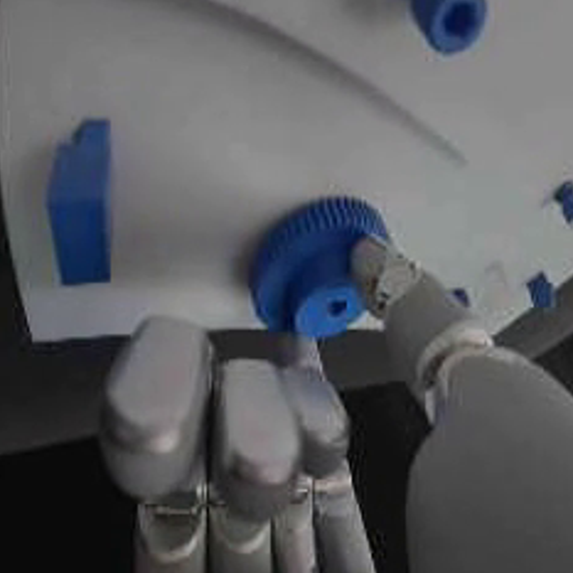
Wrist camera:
What is the distance between the camera and the point at <529, 75>? (in centimeters) approx. 8.6 cm
Please compute the straight-line distance between the point at <500, 227> and the point at <333, 242>. (in centimeters) approx. 10.4 cm
Distance of the point at <256, 175> from the lens? (in centimeters) approx. 10.6 cm
